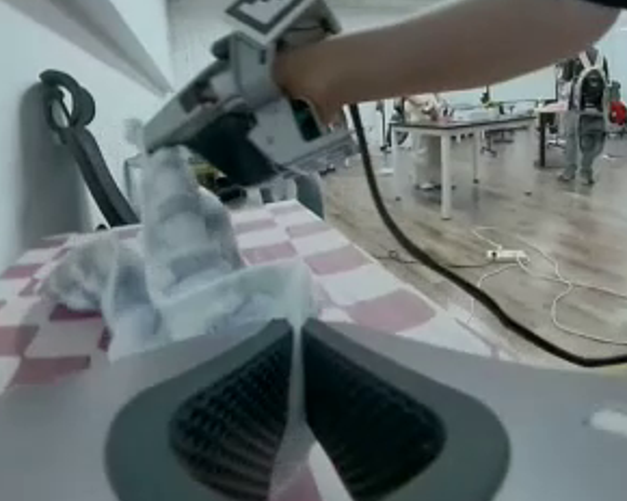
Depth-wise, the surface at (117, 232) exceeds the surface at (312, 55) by 43 cm.
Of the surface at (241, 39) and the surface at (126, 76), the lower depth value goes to the surface at (241, 39).
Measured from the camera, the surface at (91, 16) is 95 cm away.
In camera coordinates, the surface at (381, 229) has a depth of 257 cm.
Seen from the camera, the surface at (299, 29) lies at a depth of 21 cm.
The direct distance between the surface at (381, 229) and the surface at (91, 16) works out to 233 cm.
